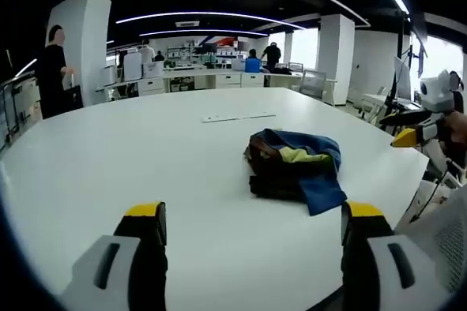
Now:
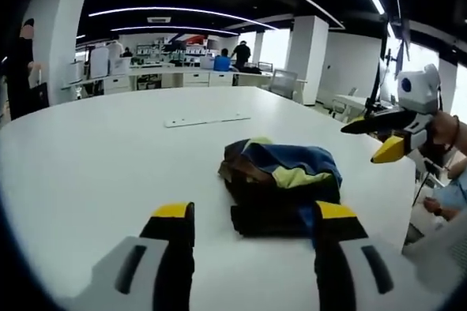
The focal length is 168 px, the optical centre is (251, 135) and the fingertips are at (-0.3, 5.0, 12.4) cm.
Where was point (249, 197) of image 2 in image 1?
[263, 168]
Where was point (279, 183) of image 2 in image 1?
[284, 158]
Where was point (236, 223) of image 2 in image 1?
[252, 187]
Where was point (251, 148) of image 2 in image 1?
[265, 132]
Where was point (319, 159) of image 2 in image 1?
[323, 145]
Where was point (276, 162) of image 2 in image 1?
[284, 143]
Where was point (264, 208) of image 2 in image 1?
[274, 177]
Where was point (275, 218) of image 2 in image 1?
[281, 185]
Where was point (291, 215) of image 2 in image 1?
[294, 184]
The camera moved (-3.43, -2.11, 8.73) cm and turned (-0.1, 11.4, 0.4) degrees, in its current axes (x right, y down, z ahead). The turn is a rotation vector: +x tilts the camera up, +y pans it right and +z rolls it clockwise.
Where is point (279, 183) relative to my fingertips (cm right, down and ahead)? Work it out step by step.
Match in image 1: (284, 158)
Lens distortion: small
With the camera's turn undone = (284, 158) rotated by (0.1, -11.4, -0.4) degrees = (250, 157)
Parallax in x = 250 - 279 = -29 px
Pixels from centre = 250 - 251 = -1 px
Depth = (focal length · move right - pixels from centre · move ahead) / parallax = (168 · (-3.43) - (-1) · 8.73) / (-29) = (-576.24 - (-8.73)) / (-29) = -567.51 / (-29) = 19.6 cm
Right of the camera ≈ 3.4 cm
Down from the camera ≈ 5.9 cm
From the fingertips = (right, down, depth) - fingertips = (3.4, 5.9, 19.6) - (-0.3, 5.0, 12.4) = (3.7, 0.9, 7.2) cm
If I closed now, would that point be between the fingertips? no
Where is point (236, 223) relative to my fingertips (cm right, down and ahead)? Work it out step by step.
Match in image 1: (252, 187)
Lens distortion: too large to triangulate
Depth by eye ≈ 19.0 cm
Right of the camera ≈ -1.9 cm
Down from the camera ≈ 11.2 cm
From the fingertips = (right, down, depth) - fingertips = (-1.9, 11.2, 19.0) - (-0.3, 5.0, 12.4) = (-1.6, 6.2, 6.6) cm
If I closed now, would that point be between the fingertips? no
